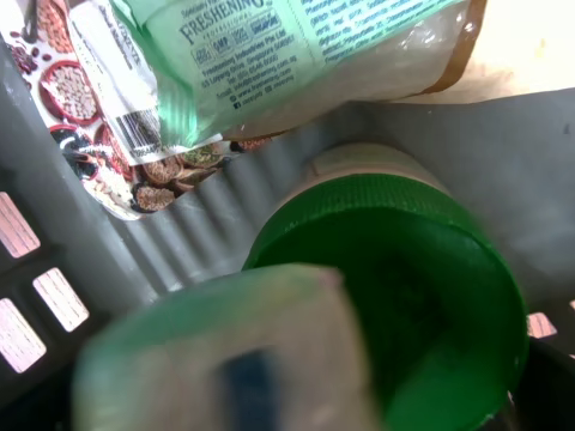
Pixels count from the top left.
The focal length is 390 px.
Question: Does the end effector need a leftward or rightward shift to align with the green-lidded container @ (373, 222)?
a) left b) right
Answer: b

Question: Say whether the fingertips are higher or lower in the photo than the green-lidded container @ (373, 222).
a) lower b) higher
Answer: a

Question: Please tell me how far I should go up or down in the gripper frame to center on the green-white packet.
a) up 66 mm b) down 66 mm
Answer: a

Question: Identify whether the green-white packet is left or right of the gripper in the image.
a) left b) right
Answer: a

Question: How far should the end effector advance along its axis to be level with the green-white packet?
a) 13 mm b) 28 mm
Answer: b

